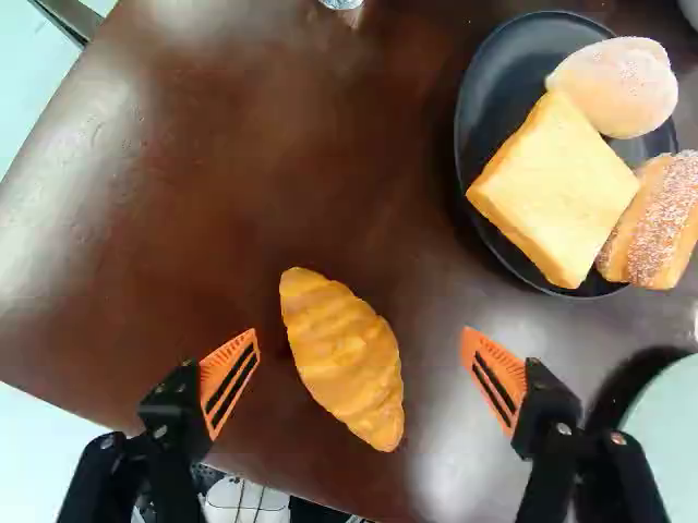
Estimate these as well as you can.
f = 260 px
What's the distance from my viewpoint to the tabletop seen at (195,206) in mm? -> Approximately 178 mm
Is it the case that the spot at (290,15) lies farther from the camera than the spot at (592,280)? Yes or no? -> No
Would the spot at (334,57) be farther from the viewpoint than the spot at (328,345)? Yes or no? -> Yes
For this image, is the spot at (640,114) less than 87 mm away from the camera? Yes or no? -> No
